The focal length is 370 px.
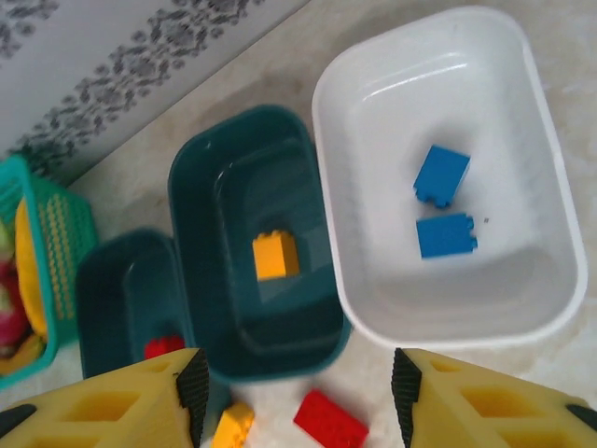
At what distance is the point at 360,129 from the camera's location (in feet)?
1.158

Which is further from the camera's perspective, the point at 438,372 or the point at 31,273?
the point at 31,273

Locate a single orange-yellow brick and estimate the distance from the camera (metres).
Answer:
[275, 255], 0.355 metres

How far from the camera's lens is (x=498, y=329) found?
0.867 ft

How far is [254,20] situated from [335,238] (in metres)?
0.278

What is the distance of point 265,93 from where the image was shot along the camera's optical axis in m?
0.420

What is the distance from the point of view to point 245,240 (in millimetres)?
410

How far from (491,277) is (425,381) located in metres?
0.266

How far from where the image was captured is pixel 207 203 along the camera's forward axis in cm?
41.7

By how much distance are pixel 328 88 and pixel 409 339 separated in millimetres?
215

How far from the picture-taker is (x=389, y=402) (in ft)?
1.085

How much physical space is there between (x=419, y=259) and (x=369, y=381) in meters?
0.122

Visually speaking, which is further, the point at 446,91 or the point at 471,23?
the point at 446,91

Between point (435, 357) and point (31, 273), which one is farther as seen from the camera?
point (31, 273)

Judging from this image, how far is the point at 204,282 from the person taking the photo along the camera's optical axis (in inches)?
15.04

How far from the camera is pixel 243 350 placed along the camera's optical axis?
384 millimetres

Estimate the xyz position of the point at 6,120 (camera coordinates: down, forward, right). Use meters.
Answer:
(-0.123, 0.417, -0.335)

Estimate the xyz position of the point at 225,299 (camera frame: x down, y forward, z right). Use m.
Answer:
(0.077, 0.399, -0.080)
